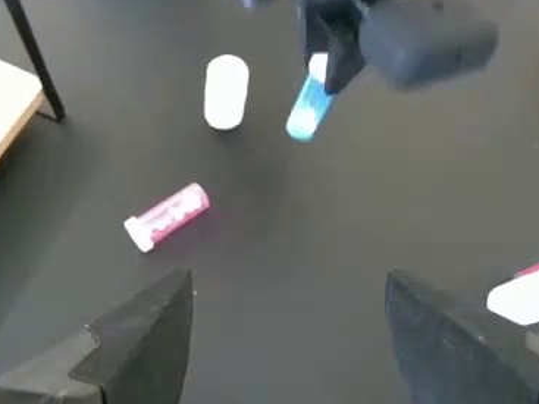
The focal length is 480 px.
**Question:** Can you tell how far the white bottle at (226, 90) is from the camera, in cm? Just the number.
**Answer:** 37

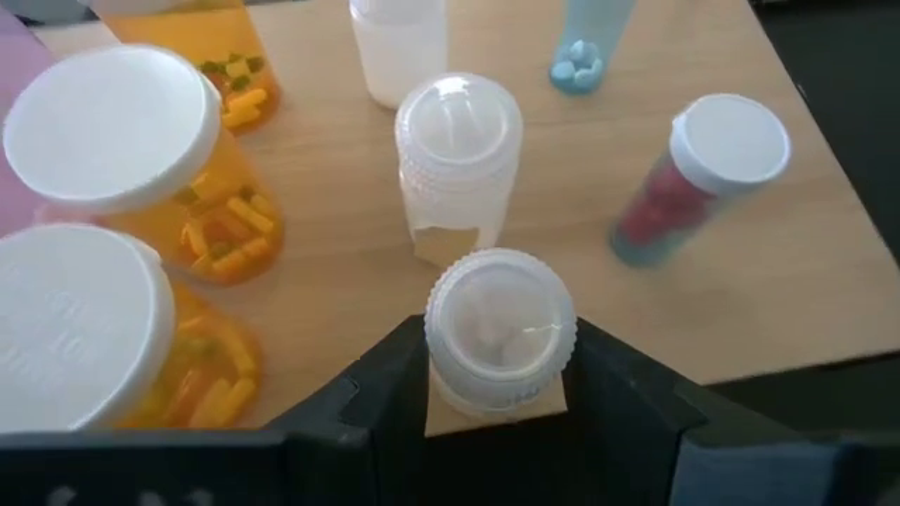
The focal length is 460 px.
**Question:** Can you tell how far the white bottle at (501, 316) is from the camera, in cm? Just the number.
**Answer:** 9

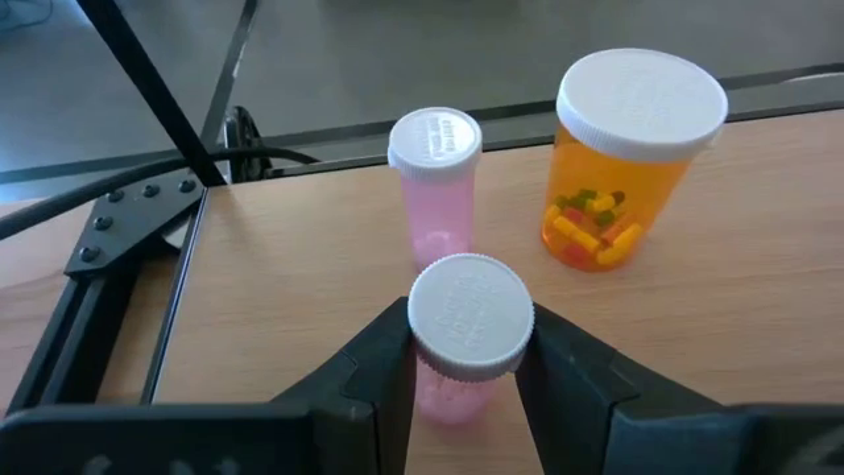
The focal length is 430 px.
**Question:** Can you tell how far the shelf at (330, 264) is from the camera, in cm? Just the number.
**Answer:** 18

